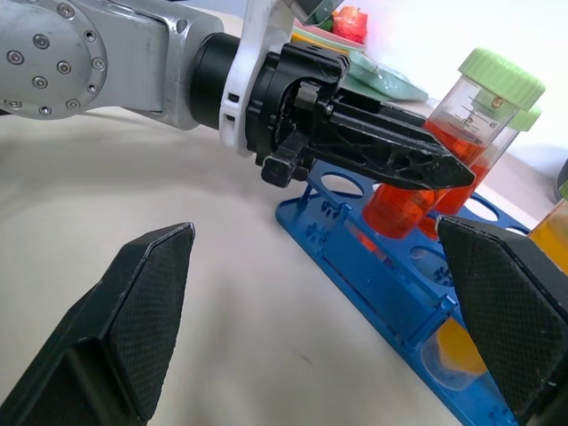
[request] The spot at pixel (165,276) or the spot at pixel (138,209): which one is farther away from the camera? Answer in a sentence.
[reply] It would be the spot at pixel (138,209).
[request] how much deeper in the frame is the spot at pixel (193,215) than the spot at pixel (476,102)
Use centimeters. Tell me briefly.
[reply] About 6.0 centimeters.
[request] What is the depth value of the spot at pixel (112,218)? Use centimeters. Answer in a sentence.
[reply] It's 19.0 centimeters away.
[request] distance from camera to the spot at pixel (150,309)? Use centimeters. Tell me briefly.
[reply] About 7.1 centimeters.
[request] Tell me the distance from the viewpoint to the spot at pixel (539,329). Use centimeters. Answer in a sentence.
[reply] It's about 6.2 centimeters away.
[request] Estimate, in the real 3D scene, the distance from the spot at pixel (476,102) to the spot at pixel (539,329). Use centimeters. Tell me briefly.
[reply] Just about 12.2 centimeters.
